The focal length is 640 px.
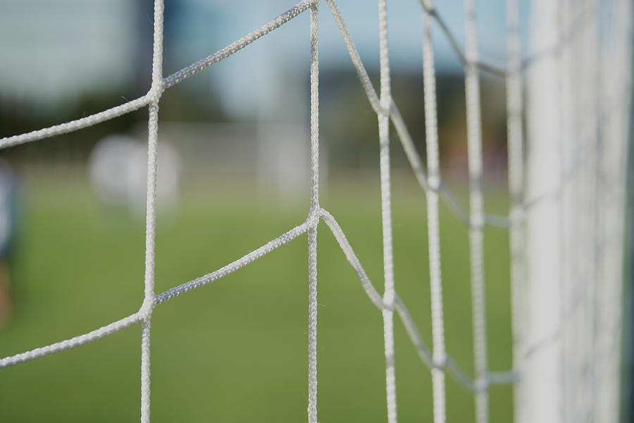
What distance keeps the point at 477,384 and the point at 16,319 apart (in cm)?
220

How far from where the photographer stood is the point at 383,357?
2.22m

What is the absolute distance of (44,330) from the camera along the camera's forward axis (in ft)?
7.86

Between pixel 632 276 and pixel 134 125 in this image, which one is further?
pixel 134 125

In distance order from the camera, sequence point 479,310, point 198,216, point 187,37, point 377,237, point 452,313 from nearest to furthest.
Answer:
point 479,310
point 452,313
point 377,237
point 198,216
point 187,37

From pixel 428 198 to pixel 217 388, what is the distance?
3.98ft

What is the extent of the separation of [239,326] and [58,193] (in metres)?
8.26

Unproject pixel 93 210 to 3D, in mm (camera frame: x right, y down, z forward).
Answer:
(-2704, -13, 7680)

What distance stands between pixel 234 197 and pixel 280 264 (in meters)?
5.80

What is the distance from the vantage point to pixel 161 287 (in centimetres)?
324

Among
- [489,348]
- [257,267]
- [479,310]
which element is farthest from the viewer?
[257,267]

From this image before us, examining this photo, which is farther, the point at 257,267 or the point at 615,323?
the point at 257,267

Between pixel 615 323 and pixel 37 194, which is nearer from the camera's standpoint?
pixel 615 323

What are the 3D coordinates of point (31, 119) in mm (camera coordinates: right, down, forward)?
(-4023, -1295, 8945)

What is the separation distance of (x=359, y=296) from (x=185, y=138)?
707 centimetres

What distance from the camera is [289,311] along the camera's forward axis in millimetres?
2869

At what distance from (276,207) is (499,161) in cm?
446

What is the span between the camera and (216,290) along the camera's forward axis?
331cm

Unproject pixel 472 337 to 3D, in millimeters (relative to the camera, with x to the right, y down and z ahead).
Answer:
(580, 469, 2371)

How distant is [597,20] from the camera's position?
3.95ft

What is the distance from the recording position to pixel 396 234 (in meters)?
5.55

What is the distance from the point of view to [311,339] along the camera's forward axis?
1.91 ft

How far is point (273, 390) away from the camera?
1.80 m
